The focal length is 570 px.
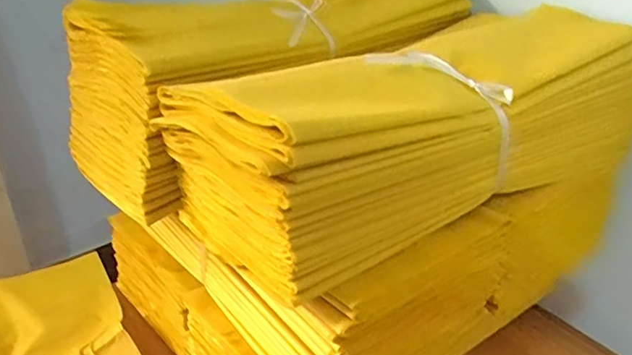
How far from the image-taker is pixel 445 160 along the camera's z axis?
1.070ft

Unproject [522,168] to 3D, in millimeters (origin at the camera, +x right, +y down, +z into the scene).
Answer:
(135, -6, 379)

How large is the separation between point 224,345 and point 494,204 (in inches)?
8.06

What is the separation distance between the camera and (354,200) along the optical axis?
11.62 inches

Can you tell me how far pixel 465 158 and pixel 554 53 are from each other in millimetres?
122

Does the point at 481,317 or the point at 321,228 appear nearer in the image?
the point at 321,228

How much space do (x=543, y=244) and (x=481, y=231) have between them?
0.10m

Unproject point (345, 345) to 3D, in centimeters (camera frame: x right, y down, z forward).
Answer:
(1.6, 9.0, 30.3)

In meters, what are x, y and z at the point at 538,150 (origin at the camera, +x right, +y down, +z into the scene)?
(0.148, -0.018, 0.386)

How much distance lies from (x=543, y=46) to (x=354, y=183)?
0.20 m

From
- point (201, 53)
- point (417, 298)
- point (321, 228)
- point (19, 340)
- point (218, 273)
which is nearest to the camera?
point (321, 228)

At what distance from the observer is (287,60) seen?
16.18 inches

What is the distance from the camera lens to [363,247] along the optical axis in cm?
31.3

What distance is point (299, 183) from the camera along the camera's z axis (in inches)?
10.37

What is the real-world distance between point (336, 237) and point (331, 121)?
0.205ft

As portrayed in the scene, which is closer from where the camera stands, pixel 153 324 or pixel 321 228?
pixel 321 228

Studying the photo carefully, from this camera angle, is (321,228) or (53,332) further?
(53,332)

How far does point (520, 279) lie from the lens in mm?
424

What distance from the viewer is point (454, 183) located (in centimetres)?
33.8

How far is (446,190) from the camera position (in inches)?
13.26

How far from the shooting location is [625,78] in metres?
0.42

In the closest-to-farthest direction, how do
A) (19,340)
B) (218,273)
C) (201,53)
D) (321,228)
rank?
(321,228), (201,53), (218,273), (19,340)

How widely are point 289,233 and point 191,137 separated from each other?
3.67 inches
